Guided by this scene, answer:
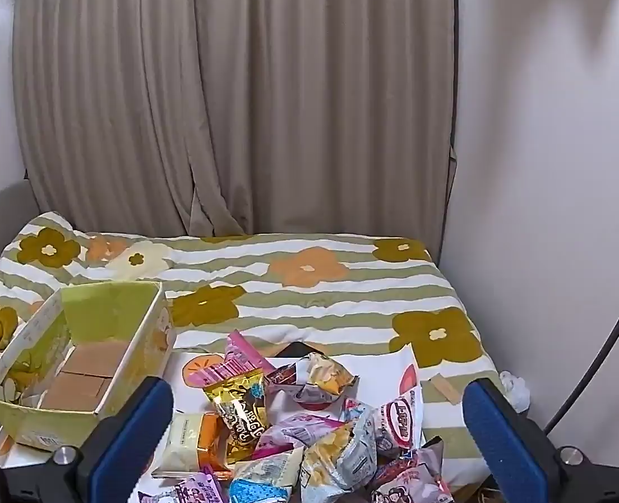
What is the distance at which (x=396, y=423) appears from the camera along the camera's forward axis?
1.235 feet

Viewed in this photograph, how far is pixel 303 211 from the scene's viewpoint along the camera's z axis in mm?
1586

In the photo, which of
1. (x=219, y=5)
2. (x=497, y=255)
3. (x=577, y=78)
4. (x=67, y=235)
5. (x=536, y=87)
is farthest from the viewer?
(x=67, y=235)

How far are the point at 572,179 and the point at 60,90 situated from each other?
2.08 metres

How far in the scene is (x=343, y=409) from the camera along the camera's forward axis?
43.9 cm

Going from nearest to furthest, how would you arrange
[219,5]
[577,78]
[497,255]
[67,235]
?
[577,78], [497,255], [219,5], [67,235]

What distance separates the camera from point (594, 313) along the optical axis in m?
0.59

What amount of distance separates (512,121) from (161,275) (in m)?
1.37

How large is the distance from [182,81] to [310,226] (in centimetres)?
89.9

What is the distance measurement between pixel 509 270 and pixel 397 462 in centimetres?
88.9

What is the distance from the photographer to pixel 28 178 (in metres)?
1.35

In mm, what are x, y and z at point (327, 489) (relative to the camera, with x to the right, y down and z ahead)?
(18, 239, 287)

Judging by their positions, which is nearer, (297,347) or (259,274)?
(297,347)

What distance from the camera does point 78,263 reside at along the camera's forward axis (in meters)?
1.22

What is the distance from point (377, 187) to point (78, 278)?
137.6cm

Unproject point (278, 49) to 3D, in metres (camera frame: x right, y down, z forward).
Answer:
(-0.134, -0.865, 1.278)

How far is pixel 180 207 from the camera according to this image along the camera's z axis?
1.54 m

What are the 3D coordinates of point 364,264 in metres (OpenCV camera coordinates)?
(0.206, 0.048, 1.289)

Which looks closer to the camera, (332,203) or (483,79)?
(483,79)

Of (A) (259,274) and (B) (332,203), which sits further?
(B) (332,203)

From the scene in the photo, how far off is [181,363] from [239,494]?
324mm

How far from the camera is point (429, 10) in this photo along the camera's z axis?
1.16m

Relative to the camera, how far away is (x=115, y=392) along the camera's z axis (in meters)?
0.35
